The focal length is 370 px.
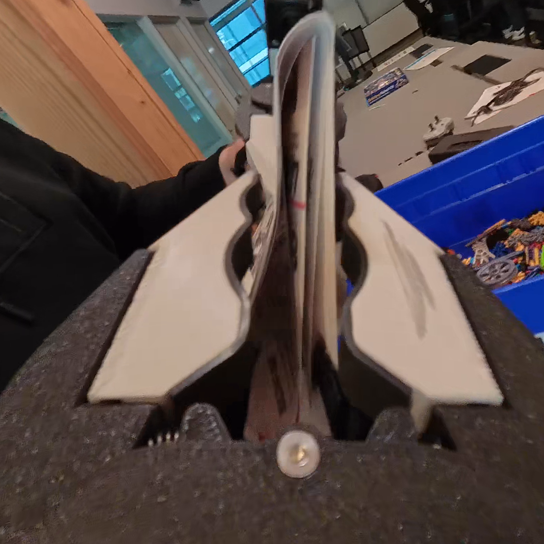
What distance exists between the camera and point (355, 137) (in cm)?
144.8

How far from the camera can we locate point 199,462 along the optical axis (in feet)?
0.184

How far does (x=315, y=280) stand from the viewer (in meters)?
0.126

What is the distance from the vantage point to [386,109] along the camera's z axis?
4.924 feet

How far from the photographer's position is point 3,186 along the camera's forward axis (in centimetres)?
28.0

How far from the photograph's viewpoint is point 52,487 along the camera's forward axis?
0.059m

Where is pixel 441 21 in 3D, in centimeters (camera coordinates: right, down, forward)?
(209.1, -307.9, 396.3)

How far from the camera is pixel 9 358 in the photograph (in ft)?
0.765

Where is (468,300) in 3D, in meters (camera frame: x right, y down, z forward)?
(0.043, 0.005, 0.080)

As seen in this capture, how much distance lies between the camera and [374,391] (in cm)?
7.3

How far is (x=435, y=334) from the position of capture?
0.242 feet

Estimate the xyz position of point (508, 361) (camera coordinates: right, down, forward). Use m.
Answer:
(0.044, 0.016, 0.068)

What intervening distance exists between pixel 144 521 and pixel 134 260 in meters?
0.057
